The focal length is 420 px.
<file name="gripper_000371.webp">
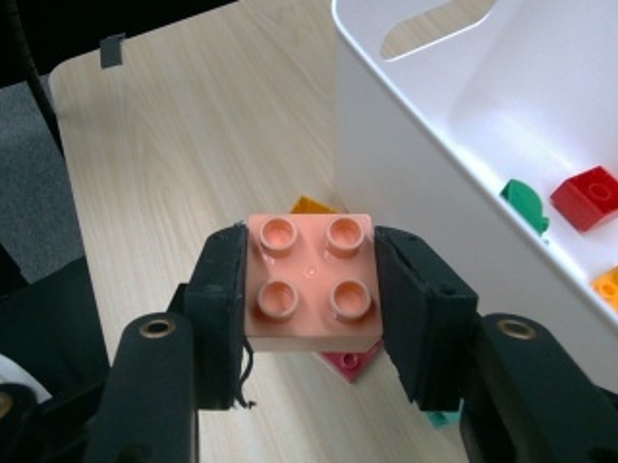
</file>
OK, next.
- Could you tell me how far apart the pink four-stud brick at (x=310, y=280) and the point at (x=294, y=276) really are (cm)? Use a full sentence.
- The direct distance between the pink four-stud brick at (x=310, y=280) and the point at (x=294, y=276) works out to 0.4 centimetres.
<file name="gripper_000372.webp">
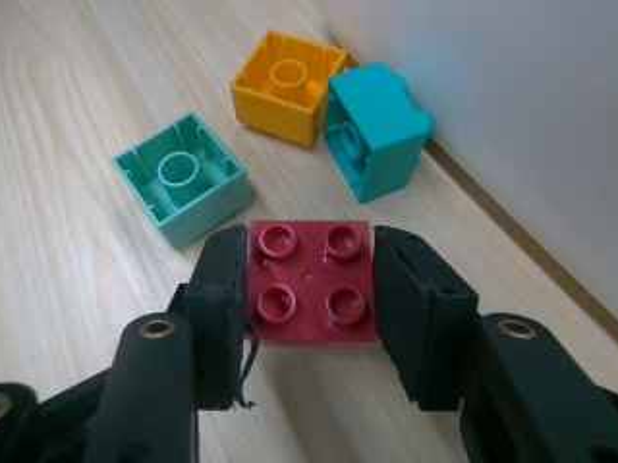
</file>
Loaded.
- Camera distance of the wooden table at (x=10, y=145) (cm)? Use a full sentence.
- The distance between the lens and the wooden table at (x=10, y=145) is 16.0 centimetres.
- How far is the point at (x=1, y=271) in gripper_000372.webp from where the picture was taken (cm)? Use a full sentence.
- The point at (x=1, y=271) in gripper_000372.webp is at a depth of 13.6 centimetres.
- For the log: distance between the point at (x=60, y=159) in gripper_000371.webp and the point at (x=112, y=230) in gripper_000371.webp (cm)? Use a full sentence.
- Taking depth into account, the point at (x=60, y=159) in gripper_000371.webp and the point at (x=112, y=230) in gripper_000371.webp are 102.4 centimetres apart.
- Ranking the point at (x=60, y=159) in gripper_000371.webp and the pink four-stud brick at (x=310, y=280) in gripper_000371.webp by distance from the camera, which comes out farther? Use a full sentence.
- Between the pink four-stud brick at (x=310, y=280) in gripper_000371.webp and the point at (x=60, y=159) in gripper_000371.webp, the one that lies farther from the camera is the point at (x=60, y=159) in gripper_000371.webp.
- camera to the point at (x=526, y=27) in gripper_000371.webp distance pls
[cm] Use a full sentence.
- From where the picture was taken, the point at (x=526, y=27) in gripper_000371.webp is about 28.6 centimetres away.
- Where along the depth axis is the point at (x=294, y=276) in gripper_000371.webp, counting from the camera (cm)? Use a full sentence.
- The point at (x=294, y=276) in gripper_000371.webp appears at a camera distance of 10.1 centimetres.
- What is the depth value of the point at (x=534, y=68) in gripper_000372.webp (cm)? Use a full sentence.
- The range from the camera to the point at (x=534, y=68) in gripper_000372.webp is 10.0 centimetres.
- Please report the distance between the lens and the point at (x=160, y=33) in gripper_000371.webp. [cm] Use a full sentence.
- The camera is separated from the point at (x=160, y=33) in gripper_000371.webp by 42.3 centimetres.
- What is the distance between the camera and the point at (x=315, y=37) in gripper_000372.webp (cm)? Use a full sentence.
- The depth of the point at (x=315, y=37) in gripper_000372.webp is 18.7 centimetres.
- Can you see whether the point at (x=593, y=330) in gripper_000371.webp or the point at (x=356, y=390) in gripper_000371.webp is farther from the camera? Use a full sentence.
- Between the point at (x=593, y=330) in gripper_000371.webp and the point at (x=356, y=390) in gripper_000371.webp, the one lying at greater depth is the point at (x=356, y=390) in gripper_000371.webp.
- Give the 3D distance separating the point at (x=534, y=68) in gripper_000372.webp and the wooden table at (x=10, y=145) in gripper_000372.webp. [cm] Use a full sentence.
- The distance from the point at (x=534, y=68) in gripper_000372.webp to the wooden table at (x=10, y=145) in gripper_000372.webp is 18.2 centimetres.
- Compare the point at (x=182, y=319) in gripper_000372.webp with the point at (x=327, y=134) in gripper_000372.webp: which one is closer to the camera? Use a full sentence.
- Comparing how far the point at (x=182, y=319) in gripper_000372.webp and the point at (x=327, y=134) in gripper_000372.webp are from the camera, the nearer is the point at (x=182, y=319) in gripper_000372.webp.
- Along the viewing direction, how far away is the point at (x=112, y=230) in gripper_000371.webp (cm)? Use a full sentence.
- The camera is separated from the point at (x=112, y=230) in gripper_000371.webp by 30.6 centimetres.
